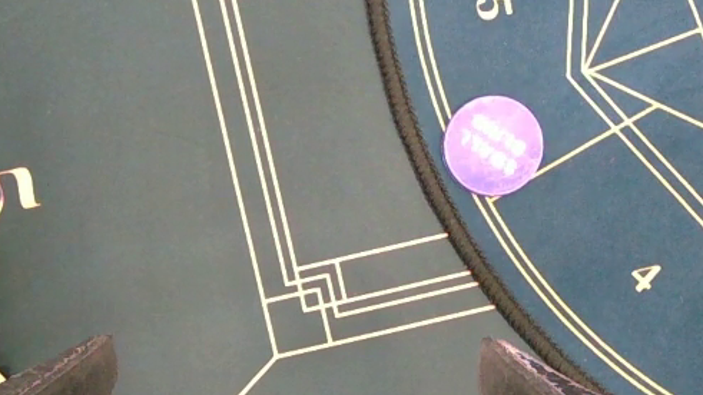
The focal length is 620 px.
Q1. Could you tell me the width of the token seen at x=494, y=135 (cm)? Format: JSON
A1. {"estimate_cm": 4.7}

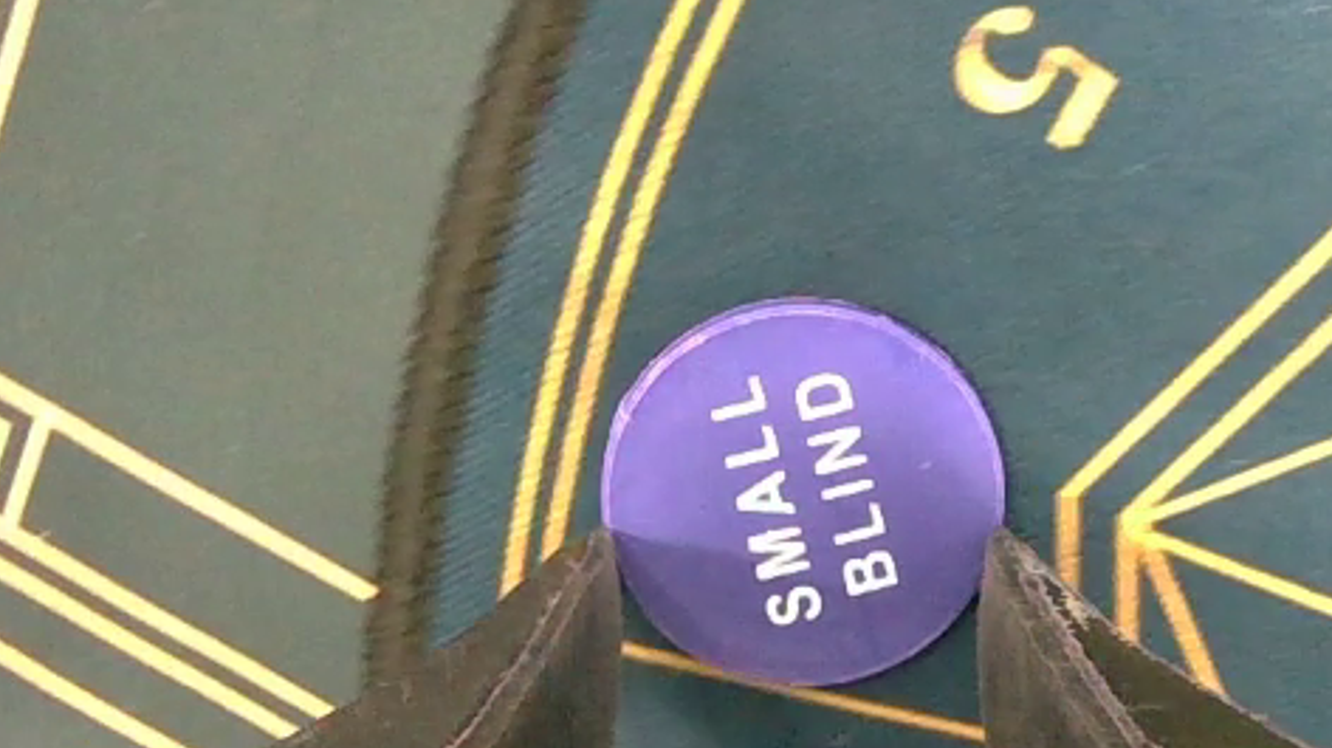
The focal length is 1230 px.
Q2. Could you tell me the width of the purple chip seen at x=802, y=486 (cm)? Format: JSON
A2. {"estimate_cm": 4.8}

